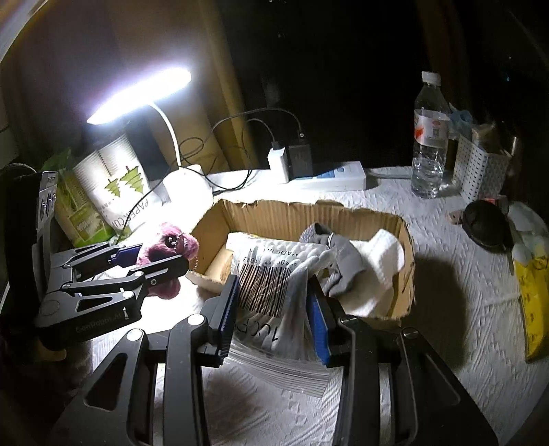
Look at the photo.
Query: Tell me how far into the scene the spot at pixel (336, 196) sits, measured from the camera. Answer in cm. Tell me briefly.
Result: Roughly 36.5 centimetres from the viewpoint.
Query: camera to the spot at pixel (305, 282) distance pls
Answer in cm. Tell me briefly.
Result: Depth: 10.3 centimetres.
Query: Hey, which is nearer the camera, the spot at pixel (385, 203) or the spot at pixel (198, 328)? Answer in a sentence.
Result: Pretty sure it's the spot at pixel (198, 328).
Query: What depth does the camera see the spot at pixel (180, 105) at (cm)? Tell me briefly.
Result: Estimated at 44.8 centimetres.
Query: Measure how far the spot at pixel (169, 104) and the spot at pixel (336, 196) are from each other. Answer in cm. Answer in a sentence.
Result: It's about 46.2 centimetres.
Query: Which is further into the scene, the spot at pixel (201, 353) or the spot at pixel (169, 104)? Answer in a sentence.
Result: The spot at pixel (169, 104) is the farther one.
Query: How far are the spot at pixel (385, 203) and the spot at pixel (305, 282) from each other (cm)? Tell me briefly.
Result: approx 29.5 centimetres
